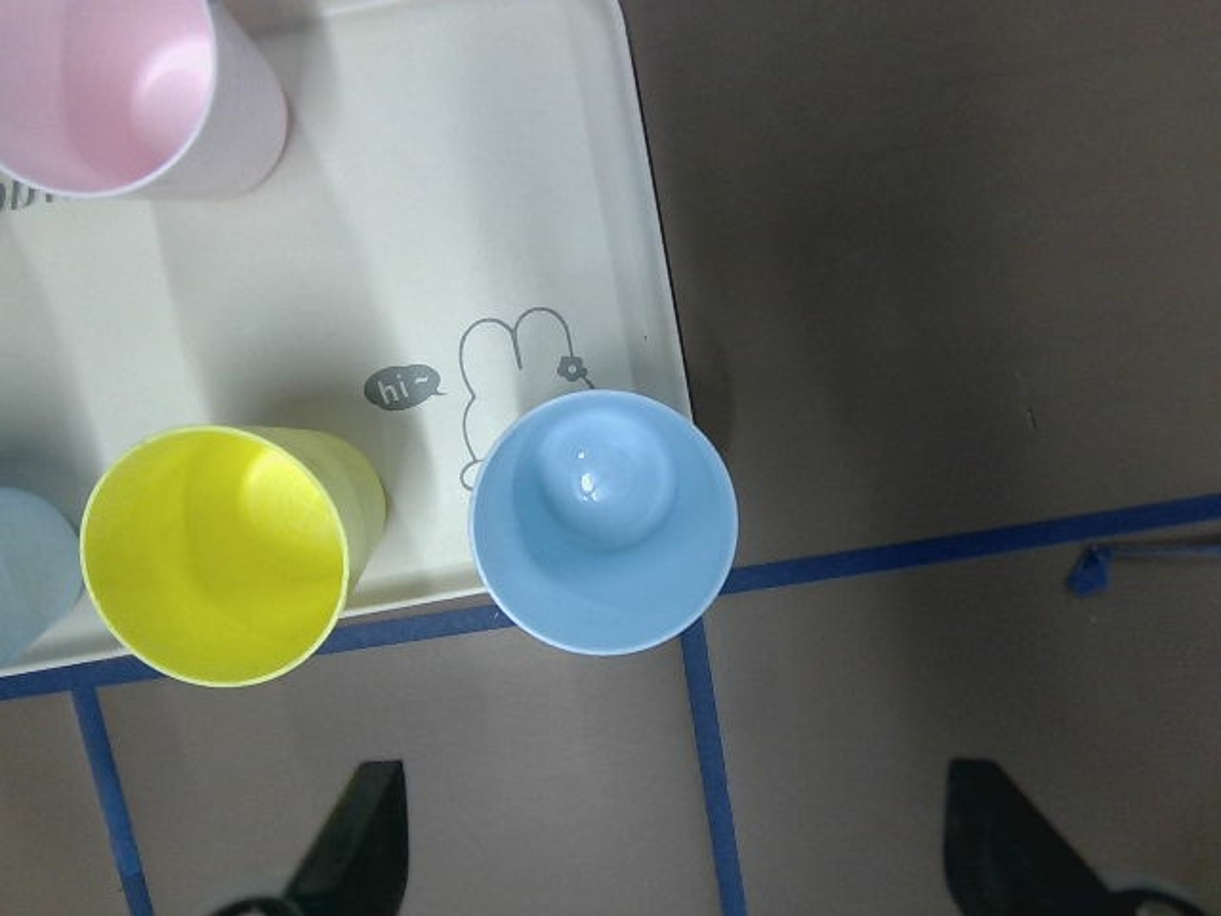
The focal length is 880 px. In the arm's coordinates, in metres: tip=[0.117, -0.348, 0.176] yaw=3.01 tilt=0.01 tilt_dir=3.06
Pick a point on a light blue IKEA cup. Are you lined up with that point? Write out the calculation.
Light blue IKEA cup: pixel (603, 506)
Going straight down, the gripper lands at: (656, 616)
Gap right in the picture ≈ -0.016 m
Gap up in the picture ≈ 0.021 m
Picture right, in the arm's axes = (cos(yaw), sin(yaw)) = (cos(3.01), sin(3.01)) = (-0.991, 0.131)
Picture up, in the arm's axes = (-sin(yaw), cos(yaw)) = (-0.131, -0.991)
Move = gap right × picture right + gap up × picture up = -0.016 × (-0.991, 0.131) + 0.021 × (-0.131, -0.991) = (0.013, -0.023) m
Target = tip + move = (0.117, -0.348) + (0.013, -0.023) = (0.130, -0.371) m
Length of the move = √(0.013² + (-0.023)²) = 0.026 m
Lined up (within 0.02 m)? 0.026 ≥ 0.02, so no
